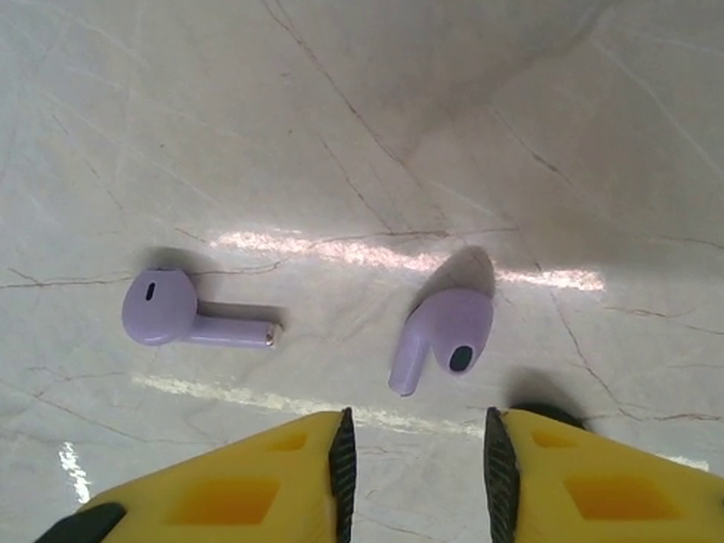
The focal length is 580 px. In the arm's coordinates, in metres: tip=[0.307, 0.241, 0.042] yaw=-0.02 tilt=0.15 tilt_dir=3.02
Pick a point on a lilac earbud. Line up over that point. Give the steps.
Lilac earbud: pixel (450, 323)
Spot straight below the gripper: (432, 360)
Offset right in the image: about 0.003 m
Offset up in the image: about 0.006 m
Image right, in the arm's axes = (cos(yaw), sin(yaw)) = (cos(-0.02), sin(-0.02)) = (1.000, -0.020)
Image up, in the arm's axes = (-sin(yaw), cos(yaw)) = (0.020, 1.000)
Move = offset right * image right + offset up * image up = 0.003 * (1.000, -0.020) + 0.006 * (0.020, 1.000) = (0.003, 0.006) m
Target = tip + move = (0.307, 0.241) + (0.003, 0.006) = (0.310, 0.247) m
Distance to move = sqrt(0.003^2 + 0.006^2) = 0.007 m
Already lined up (within 0.02 m)? 0.007 < 0.02, so yes
